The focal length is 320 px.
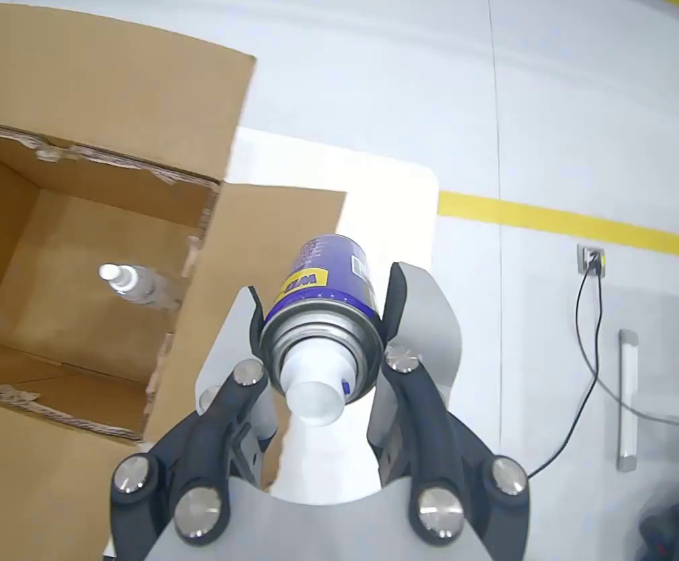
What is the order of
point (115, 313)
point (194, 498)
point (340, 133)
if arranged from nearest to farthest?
point (194, 498) → point (115, 313) → point (340, 133)

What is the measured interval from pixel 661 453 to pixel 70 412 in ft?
5.37

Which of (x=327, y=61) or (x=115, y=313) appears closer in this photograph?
(x=115, y=313)

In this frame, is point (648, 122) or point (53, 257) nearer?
point (53, 257)

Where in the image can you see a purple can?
[327, 279]

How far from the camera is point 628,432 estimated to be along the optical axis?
3.439 feet

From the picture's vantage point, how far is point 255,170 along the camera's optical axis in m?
0.47

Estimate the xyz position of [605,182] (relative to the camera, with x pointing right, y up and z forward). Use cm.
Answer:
(110.4, 39.8, 133.9)

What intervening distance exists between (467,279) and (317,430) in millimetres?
823

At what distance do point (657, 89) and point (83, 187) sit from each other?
2.40m

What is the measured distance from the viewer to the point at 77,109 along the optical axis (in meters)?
0.29

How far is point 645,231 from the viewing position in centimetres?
130.2

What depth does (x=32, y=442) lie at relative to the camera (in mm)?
237

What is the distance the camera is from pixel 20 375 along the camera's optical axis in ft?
1.04

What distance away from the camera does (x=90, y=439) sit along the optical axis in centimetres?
24.7

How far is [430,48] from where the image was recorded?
4.522 ft

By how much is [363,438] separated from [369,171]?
0.37 meters

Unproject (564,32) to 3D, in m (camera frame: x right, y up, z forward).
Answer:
(1.110, 1.218, 1.530)
